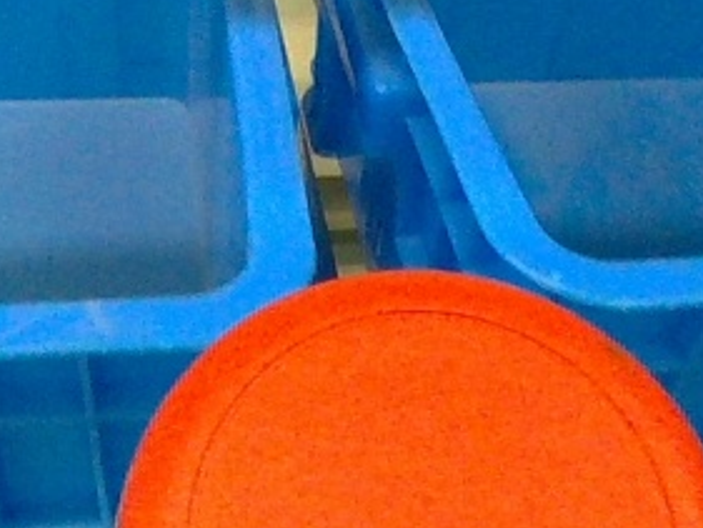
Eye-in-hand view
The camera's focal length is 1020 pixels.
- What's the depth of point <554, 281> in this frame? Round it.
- ~9in.
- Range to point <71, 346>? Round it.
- ~8in.
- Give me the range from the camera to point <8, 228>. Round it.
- ~18in.
